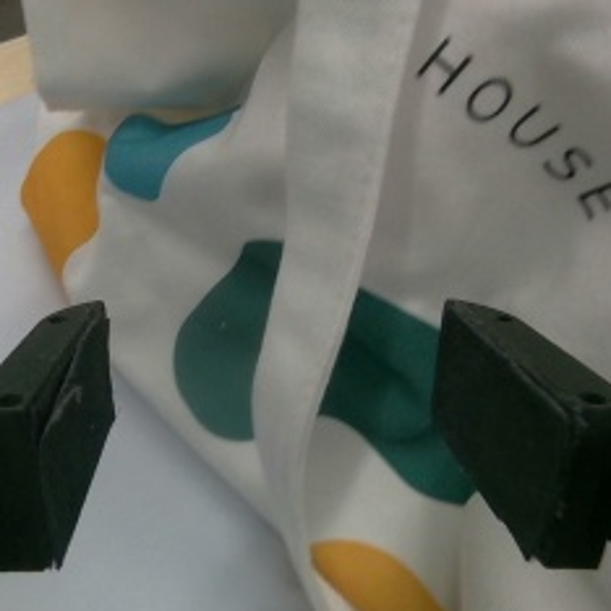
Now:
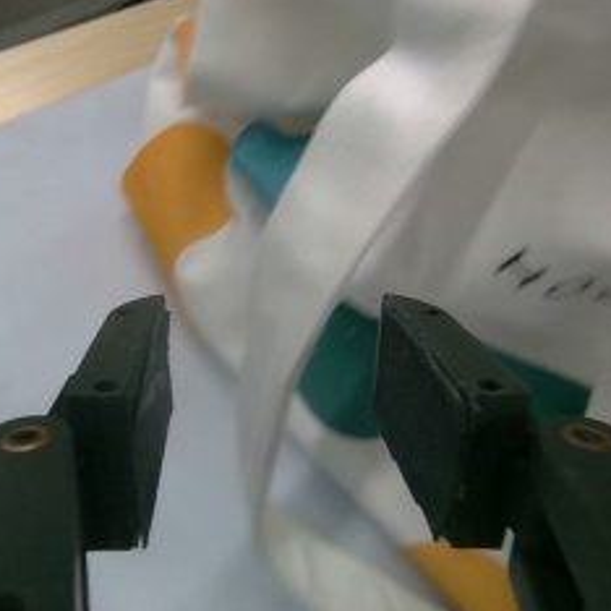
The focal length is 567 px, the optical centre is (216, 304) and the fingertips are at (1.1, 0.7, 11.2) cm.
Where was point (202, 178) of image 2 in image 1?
[84, 181]
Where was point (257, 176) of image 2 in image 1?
[132, 168]
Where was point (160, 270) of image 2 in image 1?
[55, 279]
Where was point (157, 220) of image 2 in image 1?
[50, 228]
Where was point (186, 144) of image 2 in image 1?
[72, 150]
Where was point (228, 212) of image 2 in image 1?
[98, 211]
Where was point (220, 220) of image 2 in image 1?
[95, 221]
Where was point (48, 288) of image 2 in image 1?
out of view
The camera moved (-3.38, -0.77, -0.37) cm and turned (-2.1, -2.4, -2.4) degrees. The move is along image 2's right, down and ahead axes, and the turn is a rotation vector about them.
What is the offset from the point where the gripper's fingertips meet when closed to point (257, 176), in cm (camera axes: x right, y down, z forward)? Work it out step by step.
Same point in image 1: (132, 168)
Lens distortion: small
Corrected for the turn = (132, 168) rotated by (2.1, 2.4, 2.4) degrees = (162, 144)
Parallax in x = 162 - 257 = -95 px
Pixels from centre = 162 - 216 = -54 px
Depth = (focal length · move right - pixels from centre · move ahead) / parallax = (567 · (-3.38) - (-54) · (-0.37)) / (-95) = (-1916.46 - 19.98) / (-95) = -1936.44 / (-95) = 20.4 cm
Right of the camera = (x - centre x) · depth / focal length = (257 - 216) · 20.4 / 567 = 1.5 cm
Down from the camera = (y - centre y) · depth / focal length = (176 - 304) · 20.4 / 567 = -4.6 cm
From the fingertips = (right, down, depth) - fingertips = (1.5, -4.6, 20.4) - (1.1, 0.7, 11.2) = (0.4, -5.3, 9.2) cm
Between the fingers? no
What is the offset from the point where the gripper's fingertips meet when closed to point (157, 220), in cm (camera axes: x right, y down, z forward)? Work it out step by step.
Same point in image 1: (50, 228)
Lens distortion: small
Corrected for the turn = (50, 228) rotated by (2.1, 2.4, 2.4) degrees = (78, 201)
Parallax in x = 78 - 157 = -79 px
Pixels from centre = 78 - 216 = -138 px
Depth = (focal length · move right - pixels from centre · move ahead) / parallax = (567 · (-3.38) - (-138) · (-0.37)) / (-79) = (-1916.46 - 51.06) / (-79) = -1967.52 / (-79) = 24.9 cm
Right of the camera = (x - centre x) · depth / focal length = (157 - 216) · 24.9 / 567 = -2.6 cm
Down from the camera = (y - centre y) · depth / focal length = (220 - 304) · 24.9 / 567 = -3.7 cm
From the fingertips = (right, down, depth) - fingertips = (-2.6, -3.7, 24.9) - (1.1, 0.7, 11.2) = (-3.7, -4.4, 13.7) cm
Between the fingers? no
